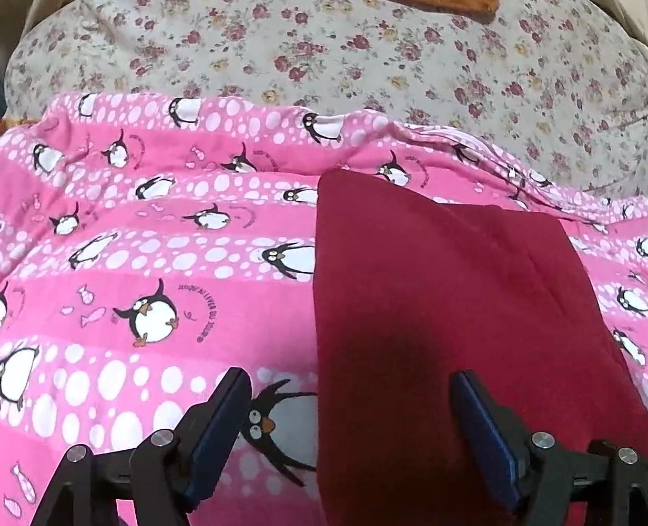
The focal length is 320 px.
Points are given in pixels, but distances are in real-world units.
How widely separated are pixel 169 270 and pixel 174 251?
26 mm

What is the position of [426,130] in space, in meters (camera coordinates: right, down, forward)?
(0.127, -0.174, 0.380)

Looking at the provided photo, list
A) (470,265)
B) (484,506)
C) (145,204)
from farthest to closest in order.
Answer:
(145,204), (470,265), (484,506)

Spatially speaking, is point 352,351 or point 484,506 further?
point 352,351

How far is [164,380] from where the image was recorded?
149 mm

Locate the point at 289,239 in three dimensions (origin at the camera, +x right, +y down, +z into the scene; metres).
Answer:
(-0.029, -0.020, 0.275)

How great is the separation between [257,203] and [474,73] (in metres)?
0.376

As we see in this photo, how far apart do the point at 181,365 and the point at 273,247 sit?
128 millimetres

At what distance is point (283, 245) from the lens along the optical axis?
0.263 metres

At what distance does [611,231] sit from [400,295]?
0.521 m

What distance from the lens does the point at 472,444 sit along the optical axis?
8.2cm

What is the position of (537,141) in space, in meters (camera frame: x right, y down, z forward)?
(0.336, -0.208, 0.416)

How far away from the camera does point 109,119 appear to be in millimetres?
360

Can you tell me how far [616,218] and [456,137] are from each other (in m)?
0.361

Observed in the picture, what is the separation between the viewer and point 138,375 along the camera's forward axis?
0.148 meters

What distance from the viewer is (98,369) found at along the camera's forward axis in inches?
5.78

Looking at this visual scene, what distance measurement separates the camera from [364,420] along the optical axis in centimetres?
10.6

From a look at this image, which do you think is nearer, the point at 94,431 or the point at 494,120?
the point at 94,431

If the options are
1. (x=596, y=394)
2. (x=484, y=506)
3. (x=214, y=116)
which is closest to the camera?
(x=484, y=506)

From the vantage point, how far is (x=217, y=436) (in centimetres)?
8.2

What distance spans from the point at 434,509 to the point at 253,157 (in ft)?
1.297

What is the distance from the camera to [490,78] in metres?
0.401

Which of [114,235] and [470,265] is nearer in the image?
[470,265]
